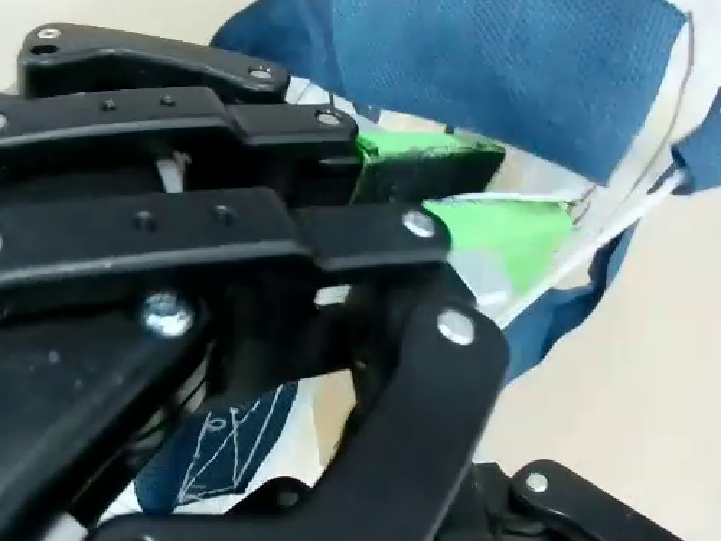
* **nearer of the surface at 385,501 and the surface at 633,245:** The surface at 385,501.
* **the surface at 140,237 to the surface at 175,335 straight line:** 1.4 centimetres.
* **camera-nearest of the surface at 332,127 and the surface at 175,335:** The surface at 175,335.
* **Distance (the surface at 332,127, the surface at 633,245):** 30.0 centimetres.
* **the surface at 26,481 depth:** 4.7 centimetres.
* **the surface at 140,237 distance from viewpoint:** 6.7 centimetres.
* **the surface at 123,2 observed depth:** 30.7 centimetres.
